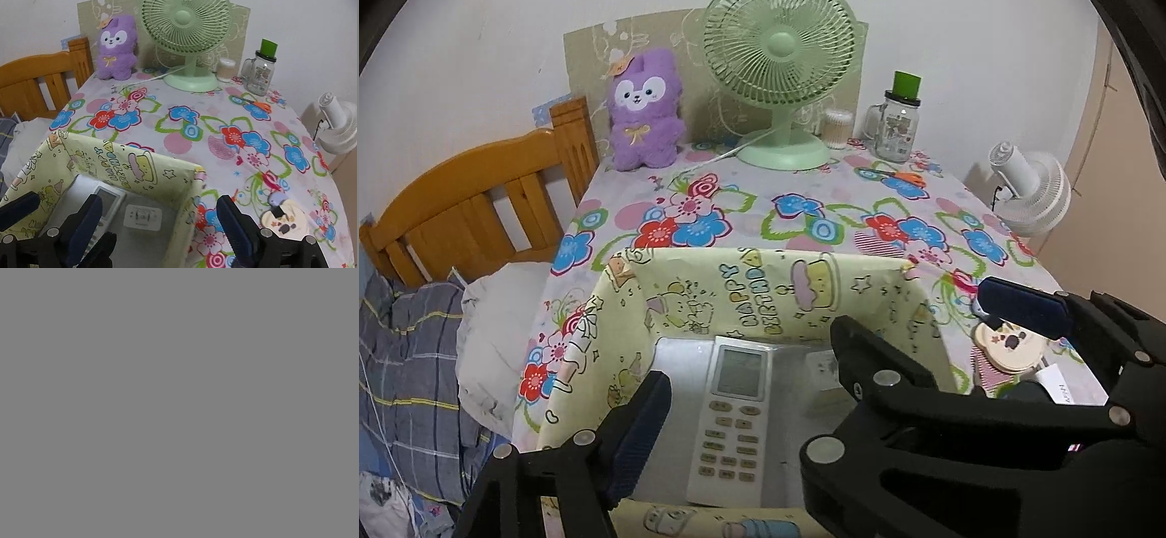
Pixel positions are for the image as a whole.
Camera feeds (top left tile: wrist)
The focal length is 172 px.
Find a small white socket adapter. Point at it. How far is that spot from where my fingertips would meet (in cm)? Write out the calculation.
Where the fingertips would meet: pixel (160, 199), depth ≈ 12.9 cm
Small white socket adapter: pixel (142, 217), depth ≈ 17.6 cm
Forward = object depth − fingertip depth = 17.6 − 12.9 = 4.7 cm
Right of the fingertips ≈ -1.8 cm
Down from the fingertips ≈ 3.4 cm
Total distance = √(forward² + right² + down²) = √(4.7² + (-1.8)² + 3.4²) = 6.1 cm
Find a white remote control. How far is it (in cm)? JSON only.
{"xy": [107, 200], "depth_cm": 21.4}
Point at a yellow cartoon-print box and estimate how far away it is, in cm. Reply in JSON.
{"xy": [132, 164], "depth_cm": 19.1}
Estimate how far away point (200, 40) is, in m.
0.322
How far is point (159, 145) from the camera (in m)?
0.318
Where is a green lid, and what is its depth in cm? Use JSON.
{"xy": [269, 48], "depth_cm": 35.8}
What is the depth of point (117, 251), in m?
0.186
